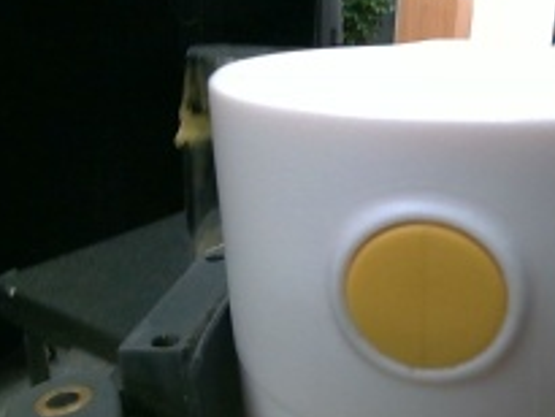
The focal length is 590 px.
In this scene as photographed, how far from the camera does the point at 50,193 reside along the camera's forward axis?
1.477 metres

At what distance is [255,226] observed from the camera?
0.212 ft

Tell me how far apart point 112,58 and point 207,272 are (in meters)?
1.515

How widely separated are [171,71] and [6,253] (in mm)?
608

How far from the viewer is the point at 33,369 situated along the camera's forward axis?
0.907 feet

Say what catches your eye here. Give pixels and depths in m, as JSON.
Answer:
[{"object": "yellow disc", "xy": [426, 293], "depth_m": 0.054}]

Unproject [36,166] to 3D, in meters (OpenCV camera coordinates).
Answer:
(-0.525, -0.091, 1.440)

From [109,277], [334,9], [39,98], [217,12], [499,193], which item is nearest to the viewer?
[499,193]

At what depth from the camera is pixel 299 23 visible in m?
1.398

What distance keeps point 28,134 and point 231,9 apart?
21.14 inches

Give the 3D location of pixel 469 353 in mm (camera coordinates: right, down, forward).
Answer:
(19, 14, 54)

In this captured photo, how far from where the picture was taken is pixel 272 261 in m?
0.064

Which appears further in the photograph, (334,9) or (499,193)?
(334,9)

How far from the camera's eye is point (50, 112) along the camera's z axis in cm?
142.9

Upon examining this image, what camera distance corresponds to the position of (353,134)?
52 millimetres

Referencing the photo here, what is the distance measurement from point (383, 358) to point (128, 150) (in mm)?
1613

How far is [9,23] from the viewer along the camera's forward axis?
51.93 inches

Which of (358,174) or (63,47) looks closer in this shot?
(358,174)
